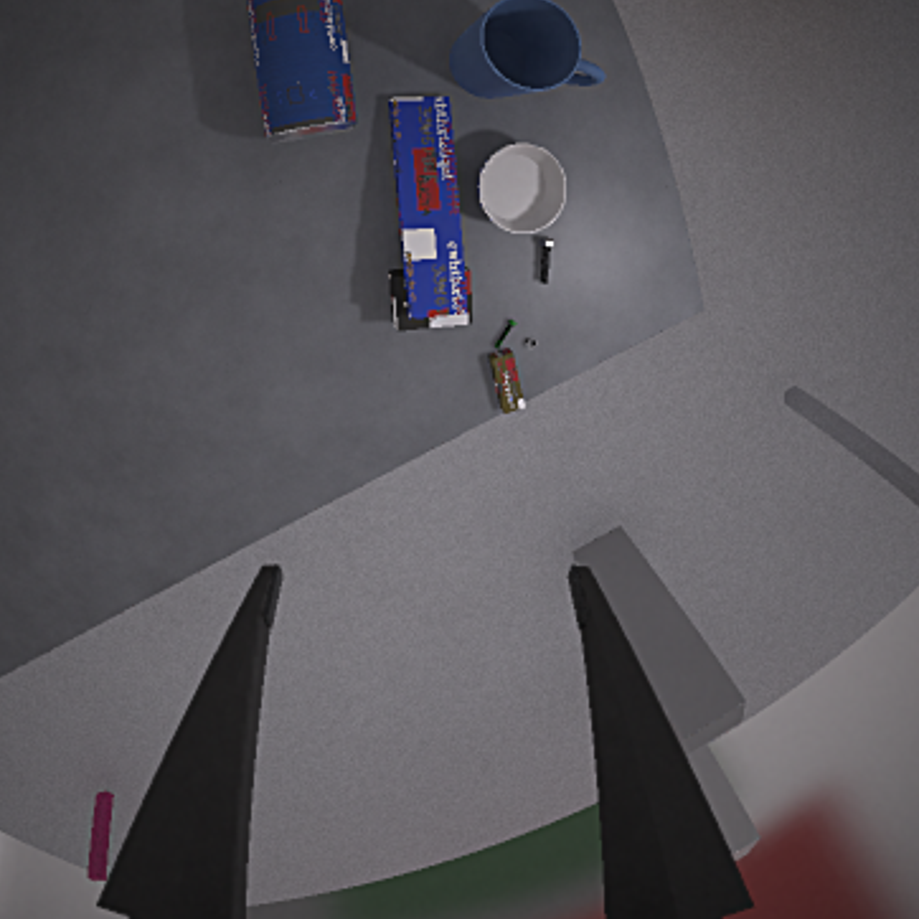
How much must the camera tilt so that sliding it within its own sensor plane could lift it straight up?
55°
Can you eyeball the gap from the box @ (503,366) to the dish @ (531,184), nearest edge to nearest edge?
4 in
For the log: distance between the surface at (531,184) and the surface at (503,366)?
7 in
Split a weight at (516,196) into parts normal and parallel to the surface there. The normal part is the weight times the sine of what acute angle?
90°
